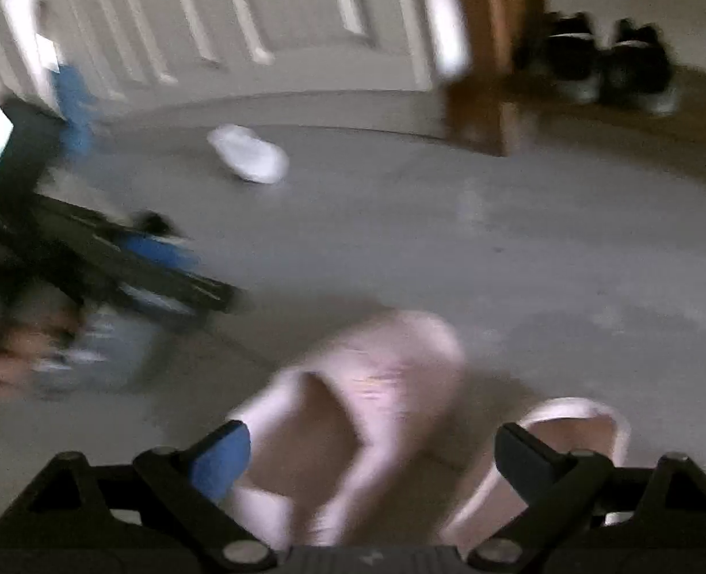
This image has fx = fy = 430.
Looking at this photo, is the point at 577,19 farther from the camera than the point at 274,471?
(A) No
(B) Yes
B
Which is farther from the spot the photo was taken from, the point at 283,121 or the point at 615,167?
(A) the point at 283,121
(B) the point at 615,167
A
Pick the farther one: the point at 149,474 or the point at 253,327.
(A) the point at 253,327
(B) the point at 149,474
A
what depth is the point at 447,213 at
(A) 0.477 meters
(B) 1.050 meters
A
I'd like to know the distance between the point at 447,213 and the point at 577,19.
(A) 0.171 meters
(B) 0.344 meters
B
